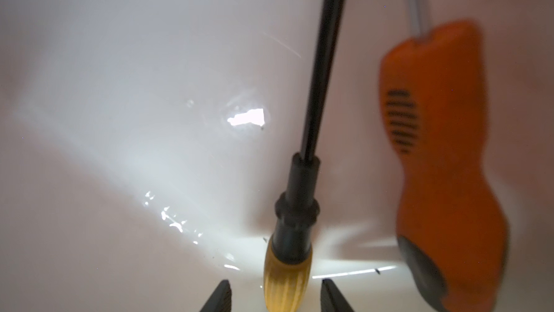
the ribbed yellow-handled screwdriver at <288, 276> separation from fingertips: 0.3 in
